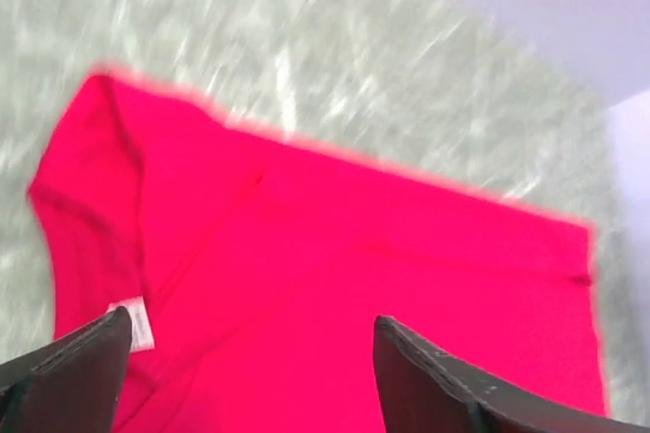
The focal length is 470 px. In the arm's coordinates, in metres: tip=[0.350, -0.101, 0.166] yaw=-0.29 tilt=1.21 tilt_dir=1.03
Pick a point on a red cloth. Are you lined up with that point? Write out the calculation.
Red cloth: pixel (264, 250)
Going straight down, the gripper lands at: (115, 352)
Error right in the image: about 0.096 m
Error up in the image: about 0.077 m
Image right, in the arm's axes = (cos(yaw), sin(yaw)) = (cos(-0.29), sin(-0.29)) = (0.958, -0.286)
Image up, in the arm's axes = (-sin(yaw), cos(yaw)) = (0.286, 0.958)
Move = error right * image right + error up * image up = 0.096 * (0.958, -0.286) + 0.077 * (0.286, 0.958) = (0.114, 0.046) m
Goal = tip + move = (0.350, -0.101) + (0.114, 0.046) = (0.464, -0.055) m
Distance to move = sqrt(0.114^2 + 0.046^2) = 0.123 m
Lined up (within 0.02 m)? 0.123 >= 0.02, so no
